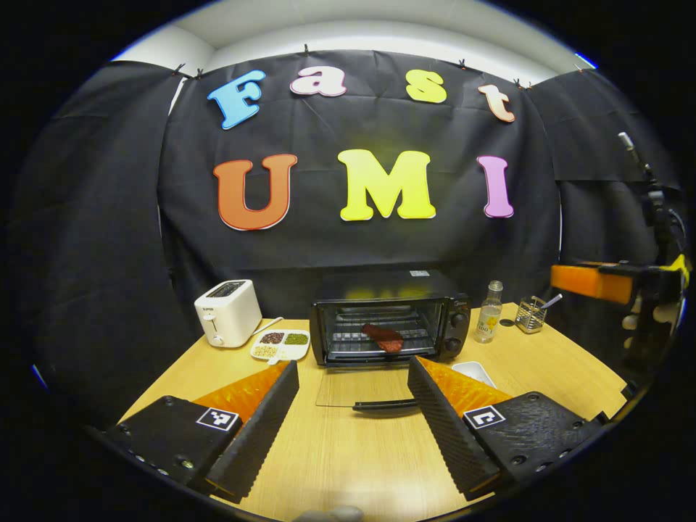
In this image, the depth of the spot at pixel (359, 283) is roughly 56.3 centimetres.
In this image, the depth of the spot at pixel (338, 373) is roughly 47.6 centimetres.
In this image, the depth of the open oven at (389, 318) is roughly 62.0 centimetres.
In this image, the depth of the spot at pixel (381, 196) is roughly 79.5 centimetres.
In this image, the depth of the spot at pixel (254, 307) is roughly 71.6 centimetres.
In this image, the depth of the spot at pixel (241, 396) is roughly 8.9 centimetres.
